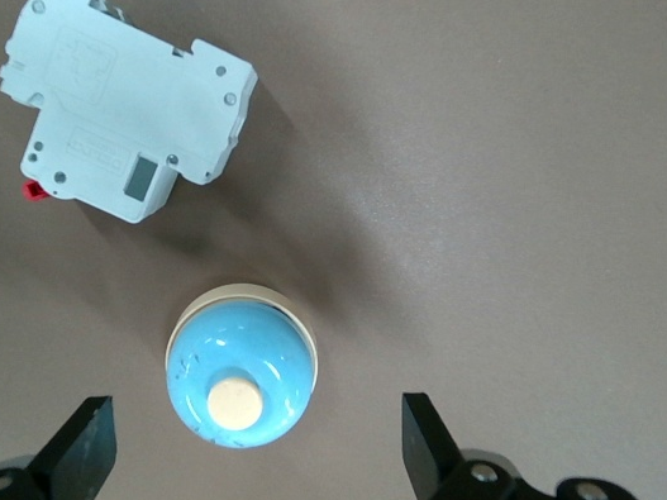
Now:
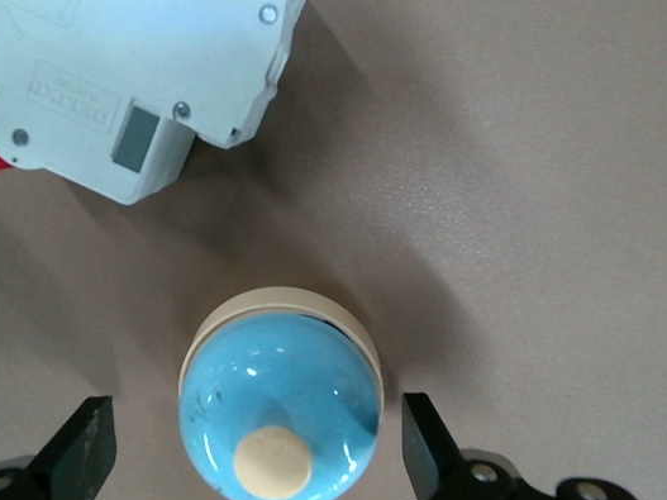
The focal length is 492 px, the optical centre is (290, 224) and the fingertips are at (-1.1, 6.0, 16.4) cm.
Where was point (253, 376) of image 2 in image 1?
[221, 345]
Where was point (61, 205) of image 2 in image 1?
[77, 225]
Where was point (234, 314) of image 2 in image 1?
[208, 302]
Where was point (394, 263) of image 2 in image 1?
[326, 260]
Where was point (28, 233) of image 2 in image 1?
[51, 246]
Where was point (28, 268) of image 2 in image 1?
[50, 273]
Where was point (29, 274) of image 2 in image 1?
[51, 277]
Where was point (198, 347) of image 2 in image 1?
[181, 326]
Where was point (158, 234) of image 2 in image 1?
[150, 245]
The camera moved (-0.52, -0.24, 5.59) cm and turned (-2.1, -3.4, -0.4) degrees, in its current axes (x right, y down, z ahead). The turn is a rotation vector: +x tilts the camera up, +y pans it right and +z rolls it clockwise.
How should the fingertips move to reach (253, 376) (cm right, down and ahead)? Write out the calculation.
Match in image 1: (221, 345)
Lens distortion: small
Corrected for the turn = (221, 345) rotated by (2.1, 3.4, 0.4) degrees = (250, 325)
Shift in y = 325 - 376 = -51 px
Pixels from centre = 325 - 224 = 101 px
Depth = (focal length * move down - pixels from centre * move ahead) / shift = (492 * (-0.24) - 101 * 5.59) / (-51) = (-118.08 - 564.59) / (-51) = -682.67 / (-51) = 13.4 cm
Right of the camera = (x - centre x) * depth / focal length = (253 - 290) * 13.4 / 492 = -1.0 cm
Down from the camera = (y - centre y) * depth / focal length = (376 - 224) * 13.4 / 492 = 4.1 cm
From the fingertips = (right, down, depth) - fingertips = (-1.0, 4.1, 13.4) - (-1.1, 6.0, 16.4) = (0.1, -1.9, -3.0) cm
If I closed now, would that point be between the fingertips? no
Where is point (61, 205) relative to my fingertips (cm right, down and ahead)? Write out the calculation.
Match in image 1: (77, 225)
Lens distortion: small
Corrected for the turn = (77, 225) rotated by (2.1, 3.4, 0.4) degrees = (111, 206)
Shift in x = 111 - 61 = 50 px
Pixels from centre = 111 - 290 = -179 px
Depth = (focal length * move right - pixels from centre * move ahead) / shift = (492 * (-0.52) - (-179) * 5.59) / 50 = (-255.84 - (-1000.61)) / 50 = 744.77 / 50 = 14.9 cm
Right of the camera = (x - centre x) * depth / focal length = (61 - 290) * 14.9 / 492 = -6.9 cm
Down from the camera = (y - centre y) * depth / focal length = (205 - 224) * 14.9 / 492 = -0.6 cm
From the fingertips = (right, down, depth) - fingertips = (-6.9, -0.6, 14.9) - (-1.1, 6.0, 16.4) = (-5.8, -6.6, -1.5) cm
If I closed now, would that point be between the fingertips? no
